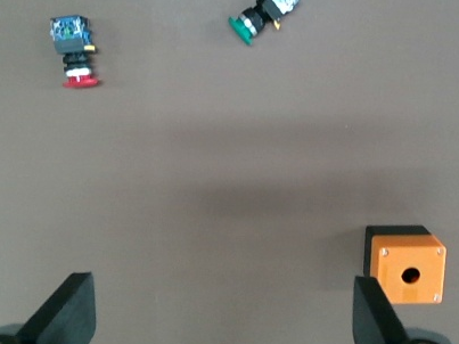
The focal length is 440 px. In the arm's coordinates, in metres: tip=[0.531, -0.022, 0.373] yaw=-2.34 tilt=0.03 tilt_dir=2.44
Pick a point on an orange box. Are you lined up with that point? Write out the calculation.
Orange box: at (404, 256)
Spot straight below the gripper: (244, 127)
Gap right in the image ≈ 0.183 m
Gap up in the image ≈ -0.142 m
Image right, in the arm's axes = (cos(yaw), sin(yaw)) = (cos(-2.34), sin(-2.34)) = (-0.696, -0.718)
Image up, in the arm's axes = (-sin(yaw), cos(yaw)) = (0.718, -0.696)
Move = gap right · image right + gap up · image up = 0.183 · (-0.696, -0.718) + (-0.142) · (0.718, -0.696) = (-0.229, -0.033) m
Target = tip + move = (0.531, -0.022) + (-0.229, -0.033) = (0.302, -0.055) m
Length of the move = √((-0.229)² + (-0.033)²) = 0.231 m
Lined up (within 0.02 m)? 0.231 ≥ 0.02, so no
